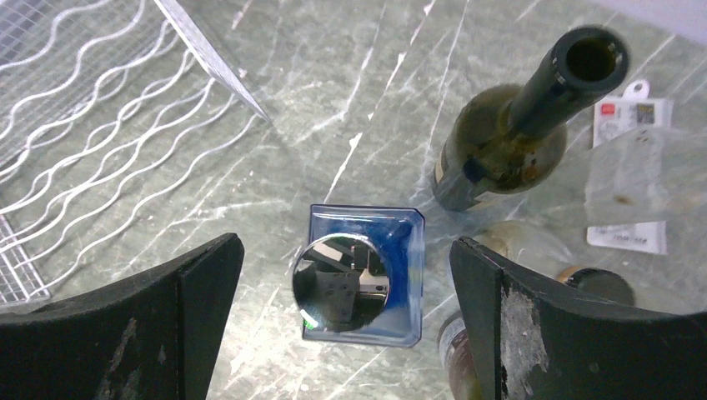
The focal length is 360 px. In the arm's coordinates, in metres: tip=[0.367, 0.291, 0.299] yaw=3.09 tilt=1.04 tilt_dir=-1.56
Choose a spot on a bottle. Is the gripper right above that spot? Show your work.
Bottle: pixel (507, 141)
Spot straight below the gripper: (380, 253)
Gap right in the image ≈ 0.087 m
Gap up in the image ≈ 0.063 m
Image right, in the arm's axes = (cos(yaw), sin(yaw)) = (cos(3.09), sin(3.09)) = (-0.999, 0.052)
Image up, in the arm's axes = (-sin(yaw), cos(yaw)) = (-0.052, -0.999)
Move = gap right × image right + gap up × image up = 0.087 × (-0.999, 0.052) + 0.063 × (-0.052, -0.999) = (-0.090, -0.058) m
Target = tip + move = (0.367, 0.291) + (-0.090, -0.058) = (0.277, 0.233) m
Length of the move = √((-0.090)² + (-0.058)²) = 0.107 m
Lined up (within 0.02 m)? 0.107 ≥ 0.02, so no
